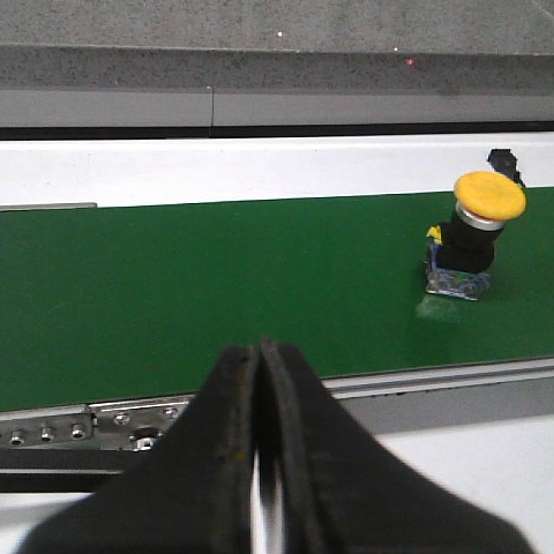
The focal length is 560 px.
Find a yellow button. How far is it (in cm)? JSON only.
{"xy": [488, 195], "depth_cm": 31.7}
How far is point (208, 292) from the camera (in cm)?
34.3
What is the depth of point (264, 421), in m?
0.11
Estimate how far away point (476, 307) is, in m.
0.35
